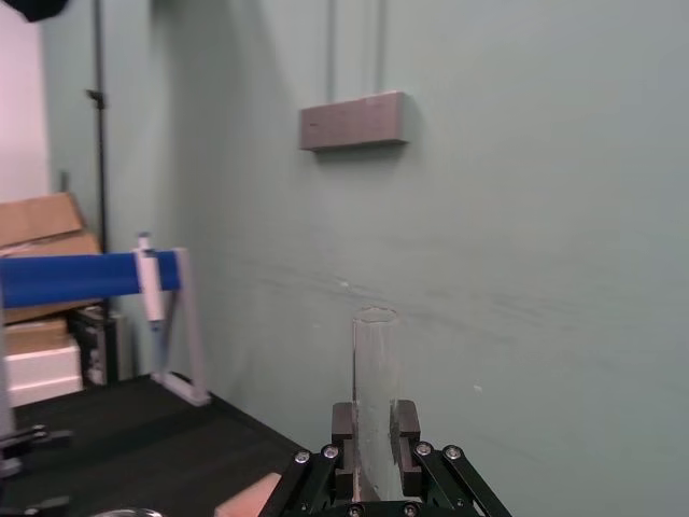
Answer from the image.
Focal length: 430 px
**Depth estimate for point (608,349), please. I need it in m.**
0.609 m

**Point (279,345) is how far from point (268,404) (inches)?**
7.4 in

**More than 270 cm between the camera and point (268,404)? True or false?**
false

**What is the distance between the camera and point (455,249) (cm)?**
75.8 cm

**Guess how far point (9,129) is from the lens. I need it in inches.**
88.4 in

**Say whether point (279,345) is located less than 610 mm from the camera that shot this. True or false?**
false

